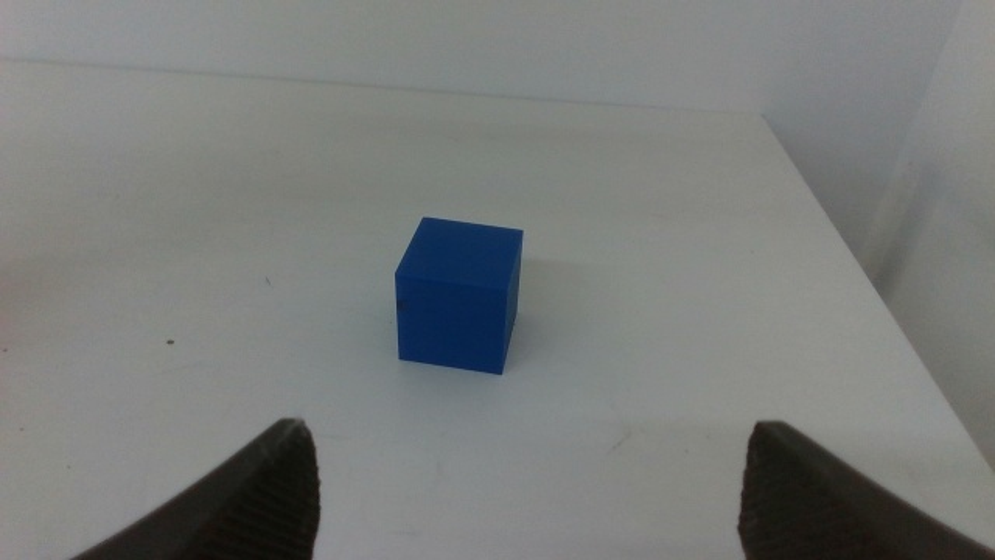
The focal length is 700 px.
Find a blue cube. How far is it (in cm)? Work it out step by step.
Position in the image: (454, 293)
Opposite edges: (446, 366), (465, 222)
Apparent size = sqrt((465 - 446)^2 + (366 - 222)^2) = 145 px
True size ≈ 6.8 cm
Distance from the camera = focal length * true size / apparent size = 700 * 6.8 / 145 = 32.8 cm
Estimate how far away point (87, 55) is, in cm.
62.8
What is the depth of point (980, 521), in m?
0.266
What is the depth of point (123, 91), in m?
0.590
